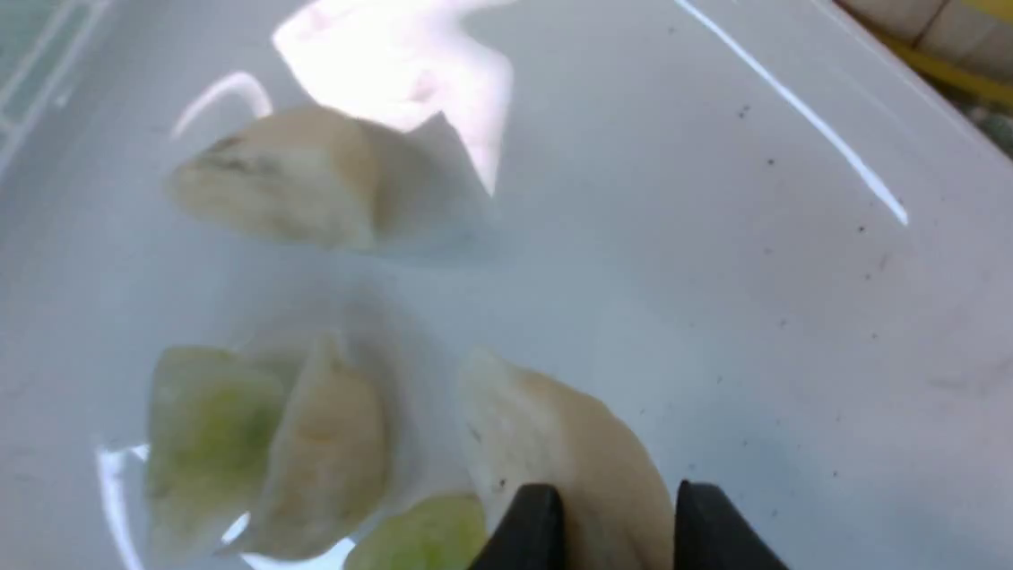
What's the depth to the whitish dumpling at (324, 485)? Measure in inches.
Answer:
7.6 inches.
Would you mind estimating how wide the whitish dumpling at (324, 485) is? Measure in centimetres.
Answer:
2.9 centimetres.
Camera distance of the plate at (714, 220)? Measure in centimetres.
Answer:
18.8 centimetres.
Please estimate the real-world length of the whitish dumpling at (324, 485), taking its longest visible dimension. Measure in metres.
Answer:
0.052 metres.
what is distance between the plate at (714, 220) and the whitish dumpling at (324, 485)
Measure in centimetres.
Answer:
11.1 centimetres.
